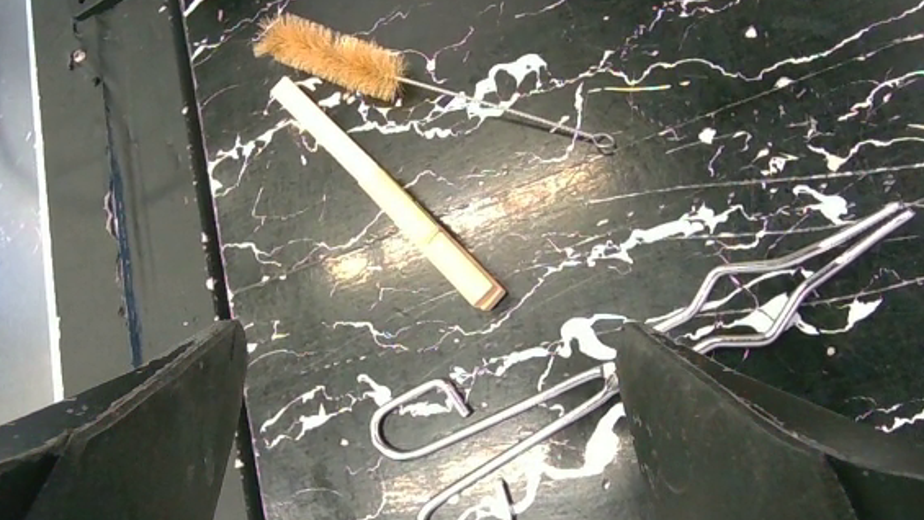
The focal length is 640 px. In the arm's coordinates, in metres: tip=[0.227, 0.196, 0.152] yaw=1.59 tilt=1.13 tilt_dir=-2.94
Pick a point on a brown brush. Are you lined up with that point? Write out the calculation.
Brown brush: at (329, 54)
Going straight down, the gripper lands at: (550, 366)
Offset right in the image: about -0.106 m
Offset up in the image: about 0.164 m
Image right, in the arm's axes = (cos(yaw), sin(yaw)) = (cos(1.59), sin(1.59)) = (-0.019, 1.000)
Image up, in the arm's axes = (-sin(yaw), cos(yaw)) = (-1.000, -0.019)
Move = offset right * image right + offset up * image up = -0.106 * (-0.019, 1.000) + 0.164 * (-1.000, -0.019) = (-0.162, -0.109) m
Goal = tip + move = (0.227, 0.196) + (-0.162, -0.109) = (0.065, 0.087) m
Distance to move = sqrt((-0.162)^2 + (-0.109)^2) = 0.195 m
Lined up (within 0.02 m)? 0.195 >= 0.02, so no
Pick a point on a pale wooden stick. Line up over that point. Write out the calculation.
Pale wooden stick: at (390, 197)
Going straight down, the gripper lands at: (550, 366)
Offset right in the image: about -0.071 m
Offset up in the image: about 0.082 m
Image right, in the arm's axes = (cos(yaw), sin(yaw)) = (cos(1.59), sin(1.59)) = (-0.019, 1.000)
Image up, in the arm's axes = (-sin(yaw), cos(yaw)) = (-1.000, -0.019)
Move = offset right * image right + offset up * image up = -0.071 * (-0.019, 1.000) + 0.082 * (-1.000, -0.019) = (-0.081, -0.073) m
Goal = tip + move = (0.227, 0.196) + (-0.081, -0.073) = (0.146, 0.123) m
Distance to move = sqrt((-0.081)^2 + (-0.073)^2) = 0.109 m
Already lined up (within 0.02 m)? 0.109 >= 0.02, so no
